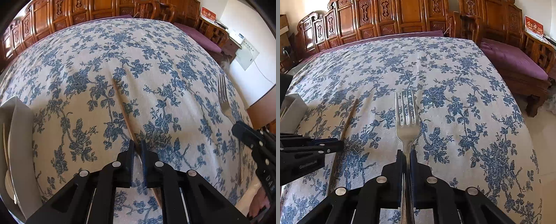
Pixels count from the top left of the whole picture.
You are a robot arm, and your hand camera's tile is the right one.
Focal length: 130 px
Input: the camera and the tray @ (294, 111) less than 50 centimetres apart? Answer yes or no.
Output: yes
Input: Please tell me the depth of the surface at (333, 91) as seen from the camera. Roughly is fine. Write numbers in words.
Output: thirty-one centimetres
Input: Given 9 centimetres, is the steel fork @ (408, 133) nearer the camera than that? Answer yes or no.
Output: no
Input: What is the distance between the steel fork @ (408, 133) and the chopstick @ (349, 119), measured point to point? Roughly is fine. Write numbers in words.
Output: fifteen centimetres
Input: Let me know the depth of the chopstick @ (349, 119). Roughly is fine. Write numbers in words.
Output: twenty-three centimetres
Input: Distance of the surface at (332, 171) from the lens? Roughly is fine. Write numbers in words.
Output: sixteen centimetres
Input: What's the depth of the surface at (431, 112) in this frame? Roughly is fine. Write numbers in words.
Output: twenty-three centimetres
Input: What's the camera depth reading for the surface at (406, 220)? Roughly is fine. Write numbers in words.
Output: seven centimetres
